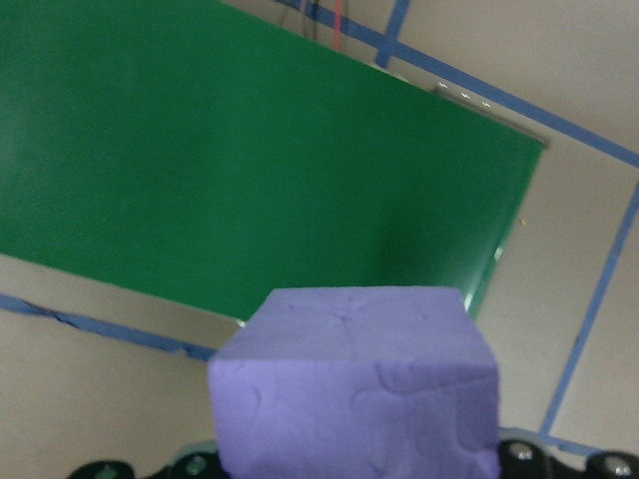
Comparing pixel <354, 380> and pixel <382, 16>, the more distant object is pixel <382, 16>.
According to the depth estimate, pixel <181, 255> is 23.2 cm from the camera.
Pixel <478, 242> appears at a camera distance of 26.3 cm.
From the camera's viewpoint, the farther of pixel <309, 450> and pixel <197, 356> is pixel <197, 356>.
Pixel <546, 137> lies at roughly 33.8 cm from the camera.
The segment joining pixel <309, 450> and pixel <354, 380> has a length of 2.0 cm.
